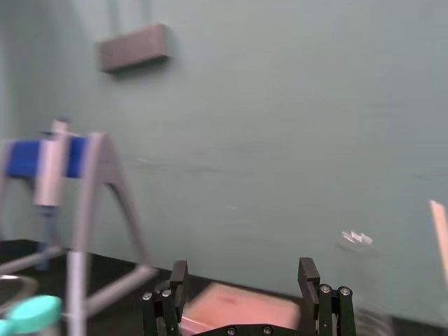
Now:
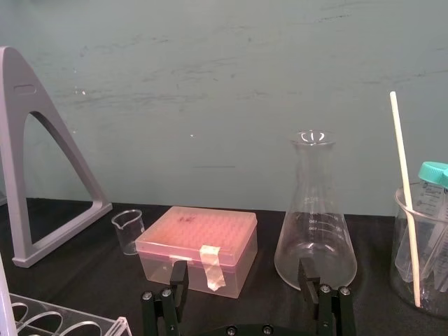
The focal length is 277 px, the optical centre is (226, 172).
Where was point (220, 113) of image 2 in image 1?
[265, 190]
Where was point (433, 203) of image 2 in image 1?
out of view
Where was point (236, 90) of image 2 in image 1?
[282, 171]
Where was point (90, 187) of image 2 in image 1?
[141, 251]
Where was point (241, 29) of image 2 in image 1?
[291, 119]
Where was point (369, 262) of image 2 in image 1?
out of view
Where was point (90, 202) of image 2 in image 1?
[137, 264]
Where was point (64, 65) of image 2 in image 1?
[132, 135]
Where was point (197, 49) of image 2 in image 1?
[249, 132]
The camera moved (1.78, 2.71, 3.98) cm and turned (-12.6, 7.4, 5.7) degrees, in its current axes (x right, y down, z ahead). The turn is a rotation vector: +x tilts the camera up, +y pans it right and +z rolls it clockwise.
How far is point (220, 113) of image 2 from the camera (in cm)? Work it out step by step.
Match in image 1: (265, 190)
Lens distortion: small
Corrected for the turn = (265, 190) rotated by (12.6, -7.4, -5.7) degrees = (228, 127)
Parallax in y = 127 - 113 = 14 px
Pixels from centre = 127 - 172 = -45 px
Depth = (focal length * move down - pixels from centre * move ahead) / parallax = (277 * 2.71 - (-45) * 3.98) / 14 = (750.67 - (-179.1)) / 14 = 929.77 / 14 = 66.4 cm
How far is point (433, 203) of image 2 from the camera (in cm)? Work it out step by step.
Match in image 1: out of view, so can't triangulate
Depth by eye: about 24.6 cm
